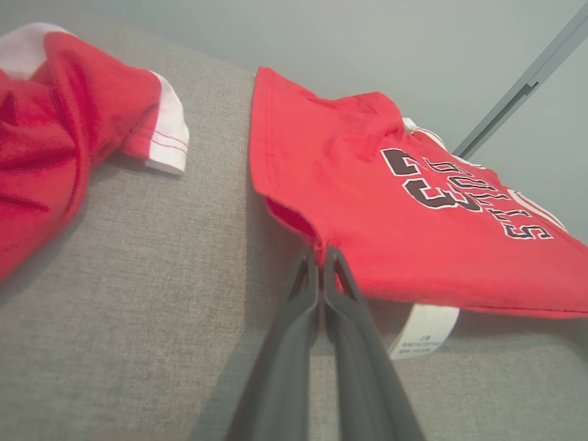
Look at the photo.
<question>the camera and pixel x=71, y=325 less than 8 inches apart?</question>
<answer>yes</answer>
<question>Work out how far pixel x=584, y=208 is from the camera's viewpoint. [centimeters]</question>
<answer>96.6 centimeters</answer>
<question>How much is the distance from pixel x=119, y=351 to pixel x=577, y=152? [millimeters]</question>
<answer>1149 millimeters</answer>
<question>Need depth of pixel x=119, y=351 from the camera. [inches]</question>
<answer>4.7 inches</answer>
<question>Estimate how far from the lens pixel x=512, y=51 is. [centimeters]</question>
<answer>58.1 centimeters</answer>
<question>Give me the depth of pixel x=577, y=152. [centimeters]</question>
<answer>79.0 centimeters</answer>
